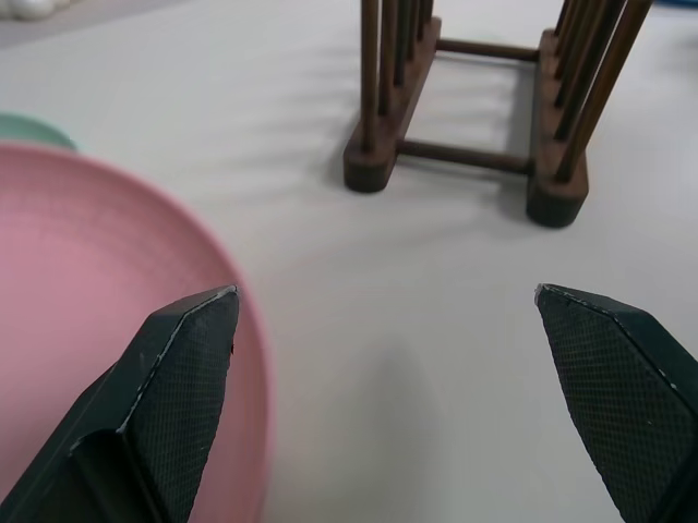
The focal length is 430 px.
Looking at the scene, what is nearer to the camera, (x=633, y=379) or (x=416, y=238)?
(x=633, y=379)

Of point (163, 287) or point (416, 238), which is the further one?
point (416, 238)

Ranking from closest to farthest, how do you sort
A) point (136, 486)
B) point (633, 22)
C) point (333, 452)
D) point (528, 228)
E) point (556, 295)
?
point (136, 486) → point (556, 295) → point (333, 452) → point (633, 22) → point (528, 228)

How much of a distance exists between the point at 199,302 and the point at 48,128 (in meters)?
0.227

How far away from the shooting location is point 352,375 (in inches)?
5.83

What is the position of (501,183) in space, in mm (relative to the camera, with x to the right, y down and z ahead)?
(78, -42, 221)

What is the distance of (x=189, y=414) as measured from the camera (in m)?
0.073

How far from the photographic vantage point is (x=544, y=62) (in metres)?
0.283

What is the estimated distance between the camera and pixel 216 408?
0.280ft

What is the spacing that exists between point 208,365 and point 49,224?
118 mm

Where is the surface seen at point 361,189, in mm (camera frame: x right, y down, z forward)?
(7, -38, 215)

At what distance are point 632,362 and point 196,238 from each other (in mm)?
122

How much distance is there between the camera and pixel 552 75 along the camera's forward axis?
267 millimetres

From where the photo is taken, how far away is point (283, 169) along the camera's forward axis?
0.230 meters

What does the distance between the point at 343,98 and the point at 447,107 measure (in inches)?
2.68

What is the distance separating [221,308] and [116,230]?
0.291ft

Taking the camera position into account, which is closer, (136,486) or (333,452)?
(136,486)

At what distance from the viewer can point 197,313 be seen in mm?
79

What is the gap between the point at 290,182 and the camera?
0.222 metres

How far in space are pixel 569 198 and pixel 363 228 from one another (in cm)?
9.3

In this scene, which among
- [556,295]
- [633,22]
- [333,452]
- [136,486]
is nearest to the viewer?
[136,486]

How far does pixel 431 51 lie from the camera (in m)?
0.306

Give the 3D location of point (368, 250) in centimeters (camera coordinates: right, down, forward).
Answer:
(0.9, -0.6, 19.0)
